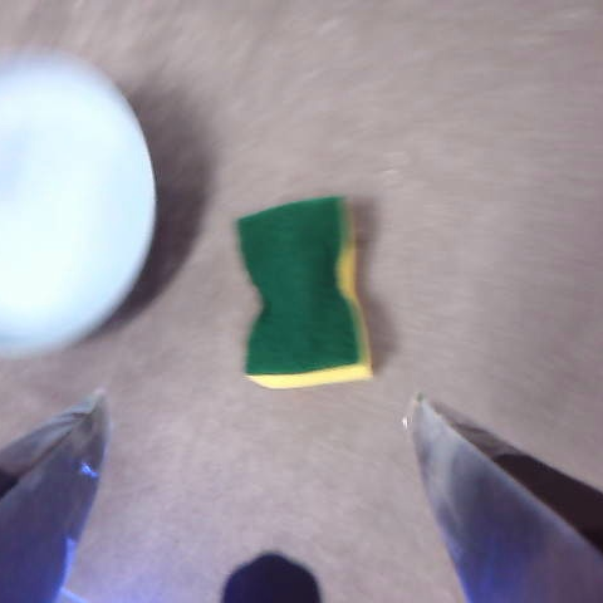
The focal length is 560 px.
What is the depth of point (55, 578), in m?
0.099
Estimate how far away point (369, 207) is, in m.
0.348
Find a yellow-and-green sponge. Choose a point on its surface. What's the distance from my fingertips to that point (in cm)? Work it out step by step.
Where the fingertips would meet: pixel (266, 435), depth ≈ 12.3 cm
Yellow-and-green sponge: pixel (303, 293), depth ≈ 31.0 cm
Ahead = object depth - fingertip depth = 31.0 - 12.3 = 18.7 cm
Right of the fingertips ≈ 2.2 cm
Down from the fingertips ≈ -3.3 cm
Distance = √(ahead² + right² + down²) = √(18.7² + 2.2² + (-3.3)²) = 19.1 cm
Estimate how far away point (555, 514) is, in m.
0.081
